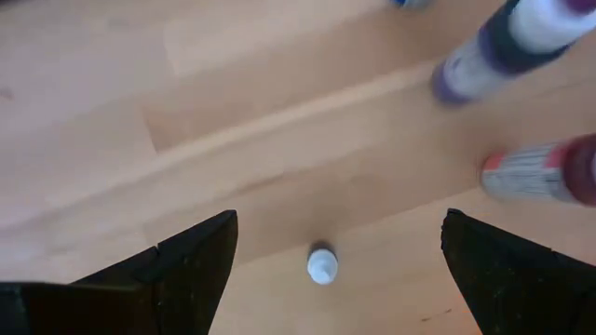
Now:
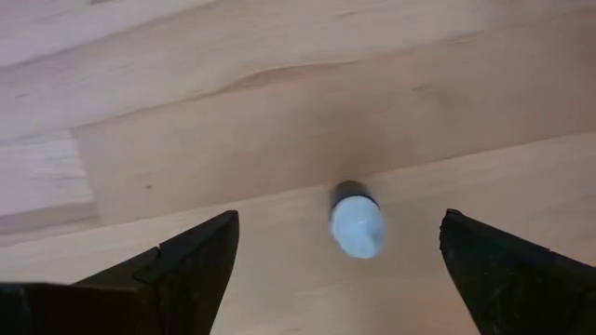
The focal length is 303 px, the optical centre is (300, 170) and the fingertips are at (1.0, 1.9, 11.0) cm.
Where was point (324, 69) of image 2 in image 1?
[297, 173]
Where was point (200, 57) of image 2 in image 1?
[223, 173]
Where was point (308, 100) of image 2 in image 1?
[289, 193]
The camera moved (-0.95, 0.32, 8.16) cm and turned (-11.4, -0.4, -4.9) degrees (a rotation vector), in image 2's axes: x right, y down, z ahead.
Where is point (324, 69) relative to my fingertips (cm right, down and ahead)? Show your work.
In image 1: (297, 173)
Lens distortion: small
Without the rotation = (297, 173) rotated by (11.4, 0.4, 4.9) degrees = (301, 112)
Shift in y = 112 - 69 = 43 px
Pixels from centre = 112 - 170 = -58 px
Depth = (focal length * move down - pixels from centre * move ahead) / shift = (303 * 0.32 - (-58) * 8.16) / 43 = (96.96 - (-473.28)) / 43 = 570.24 / 43 = 13.3 cm
Right of the camera = (x - centre x) * depth / focal length = (324 - 300) * 13.3 / 303 = 1.1 cm
Down from the camera = (y - centre y) * depth / focal length = (69 - 170) * 13.3 / 303 = -4.4 cm
From the fingertips = (right, down, depth) - fingertips = (1.1, -4.4, 13.3) - (1.0, 1.9, 11.0) = (0.1, -6.3, 2.3) cm
Would the fingertips close on that exact spot? no
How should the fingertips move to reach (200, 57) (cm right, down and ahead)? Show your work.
In image 1: (223, 173)
Lens distortion: small
Without the rotation = (223, 173) rotated by (11.4, 0.4, 4.9) degrees = (226, 105)
Shift in y = 105 - 57 = 48 px
Pixels from centre = 105 - 170 = -65 px
Depth = (focal length * move down - pixels from centre * move ahead) / shift = (303 * 0.32 - (-65) * 8.16) / 48 = (96.96 - (-530.4)) / 48 = 627.36 / 48 = 13.1 cm
Right of the camera = (x - centre x) * depth / focal length = (200 - 300) * 13.1 / 303 = -4.3 cm
Down from the camera = (y - centre y) * depth / focal length = (57 - 170) * 13.1 / 303 = -4.9 cm
From the fingertips = (right, down, depth) - fingertips = (-4.3, -4.9, 13.1) - (1.0, 1.9, 11.0) = (-5.3, -6.8, 2.1) cm
Would the fingertips close on that exact spot? no
